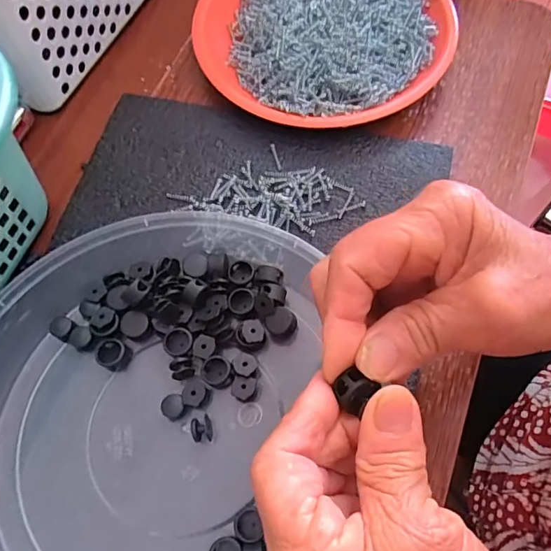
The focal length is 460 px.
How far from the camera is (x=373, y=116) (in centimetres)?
32.5

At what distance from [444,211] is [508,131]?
0.228m

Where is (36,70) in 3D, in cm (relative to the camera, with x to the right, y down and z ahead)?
(-16.2, -13.9, 34.8)

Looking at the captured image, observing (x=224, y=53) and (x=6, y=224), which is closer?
(x=6, y=224)

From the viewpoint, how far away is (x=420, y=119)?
0.346 meters

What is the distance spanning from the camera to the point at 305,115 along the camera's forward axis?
0.328m

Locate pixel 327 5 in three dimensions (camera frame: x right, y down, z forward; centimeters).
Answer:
(4.0, -19.4, 35.2)

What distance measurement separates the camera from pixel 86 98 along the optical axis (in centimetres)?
38.7

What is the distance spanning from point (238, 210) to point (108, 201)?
0.091 meters

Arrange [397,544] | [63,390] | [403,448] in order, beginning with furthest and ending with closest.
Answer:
[63,390], [403,448], [397,544]

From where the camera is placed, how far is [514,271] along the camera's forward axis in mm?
155

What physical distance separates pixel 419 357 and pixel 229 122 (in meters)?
0.248

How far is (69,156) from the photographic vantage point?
0.364 meters

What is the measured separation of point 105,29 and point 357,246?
32.3 centimetres

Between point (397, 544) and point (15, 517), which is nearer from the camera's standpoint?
point (397, 544)

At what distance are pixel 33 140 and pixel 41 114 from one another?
0.024 metres

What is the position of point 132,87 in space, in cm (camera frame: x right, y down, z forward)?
(-11.1, -14.7, 39.3)

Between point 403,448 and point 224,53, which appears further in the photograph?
point 224,53

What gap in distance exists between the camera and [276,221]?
0.308 m

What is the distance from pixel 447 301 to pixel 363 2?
0.287 meters

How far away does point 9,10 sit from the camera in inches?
12.22

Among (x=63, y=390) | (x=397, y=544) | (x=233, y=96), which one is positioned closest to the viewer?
(x=397, y=544)

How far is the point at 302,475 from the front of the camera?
0.469 ft
